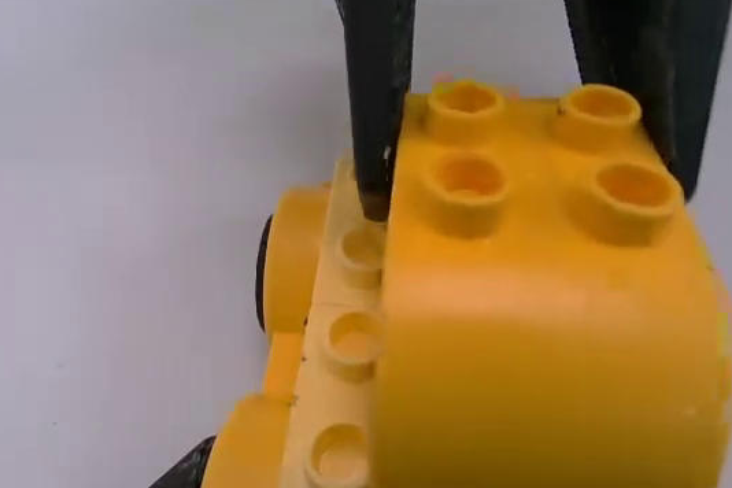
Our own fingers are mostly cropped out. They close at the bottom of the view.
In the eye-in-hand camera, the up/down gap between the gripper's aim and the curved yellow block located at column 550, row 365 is four centimetres up.
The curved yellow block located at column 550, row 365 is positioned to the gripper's right.
